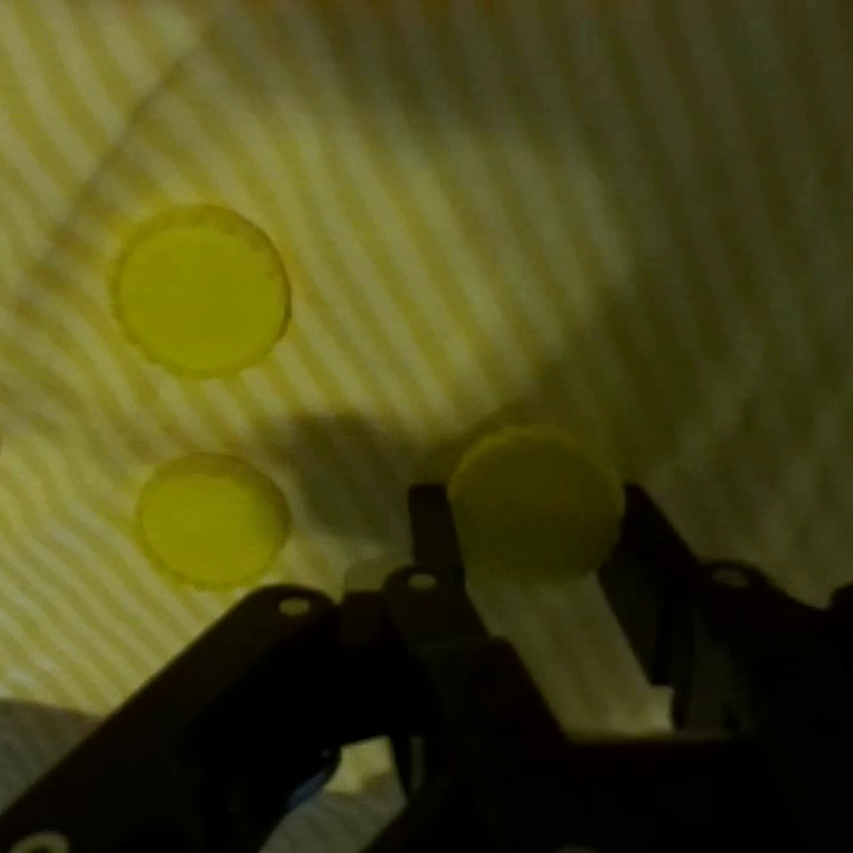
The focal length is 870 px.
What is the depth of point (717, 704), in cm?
10.8
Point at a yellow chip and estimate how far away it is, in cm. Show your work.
Pixel: (199, 276)
Opposite edges: (161, 213), (239, 370)
Apparent size = sqrt((239 - 161)**2 + (370 - 213)**2) = 175 px
True size ~ 3.2 cm
Distance = focal length * true size / apparent size = 870 * 3.2 / 175 = 15.9 cm
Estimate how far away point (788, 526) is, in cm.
17.1
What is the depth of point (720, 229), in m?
0.144
